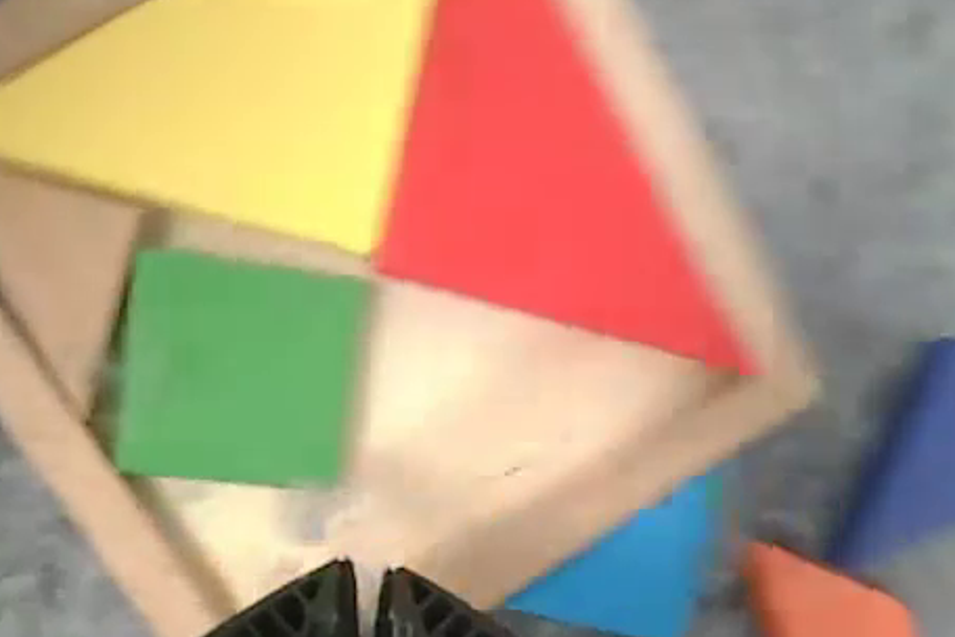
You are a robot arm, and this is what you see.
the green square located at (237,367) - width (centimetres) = 3.8
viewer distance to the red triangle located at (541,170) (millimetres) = 157
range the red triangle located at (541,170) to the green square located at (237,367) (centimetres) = 6.0
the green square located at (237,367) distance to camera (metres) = 0.152
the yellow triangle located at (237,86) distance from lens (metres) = 0.146
